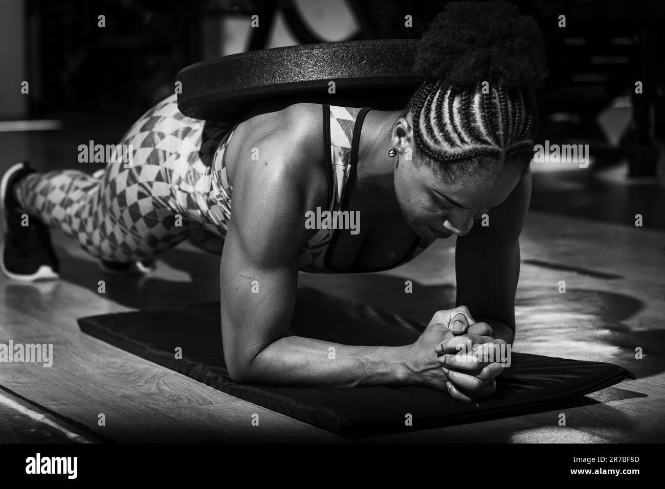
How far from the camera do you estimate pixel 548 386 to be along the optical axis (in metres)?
1.37

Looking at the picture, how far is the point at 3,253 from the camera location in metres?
2.33

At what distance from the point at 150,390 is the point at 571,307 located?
97 centimetres

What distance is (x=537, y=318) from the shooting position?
6.26 feet

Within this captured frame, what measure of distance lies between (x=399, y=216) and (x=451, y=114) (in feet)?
1.16

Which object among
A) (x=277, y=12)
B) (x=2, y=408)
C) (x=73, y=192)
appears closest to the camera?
(x=2, y=408)

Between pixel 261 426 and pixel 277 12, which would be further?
pixel 277 12

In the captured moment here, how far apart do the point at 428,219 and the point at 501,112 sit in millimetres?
184

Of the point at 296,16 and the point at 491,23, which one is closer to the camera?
the point at 491,23

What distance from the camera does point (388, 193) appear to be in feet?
4.57

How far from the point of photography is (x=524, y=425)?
127 cm

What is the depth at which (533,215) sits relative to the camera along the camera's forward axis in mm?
3311

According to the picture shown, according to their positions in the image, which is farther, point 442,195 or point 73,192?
point 73,192

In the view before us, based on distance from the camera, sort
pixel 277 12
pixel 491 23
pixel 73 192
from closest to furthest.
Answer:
pixel 491 23 → pixel 73 192 → pixel 277 12

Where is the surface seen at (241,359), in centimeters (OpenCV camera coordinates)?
(-13, 17, 135)

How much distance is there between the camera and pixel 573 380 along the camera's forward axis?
1390mm

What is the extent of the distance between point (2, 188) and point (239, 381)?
1188mm

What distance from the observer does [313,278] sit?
7.85 ft

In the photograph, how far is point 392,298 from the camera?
2148 mm

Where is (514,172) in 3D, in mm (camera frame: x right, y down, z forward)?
(234, -93, 1189)

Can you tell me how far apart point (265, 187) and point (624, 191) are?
2.92 meters

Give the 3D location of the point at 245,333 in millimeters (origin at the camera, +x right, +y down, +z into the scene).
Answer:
(-124, 126, 1313)
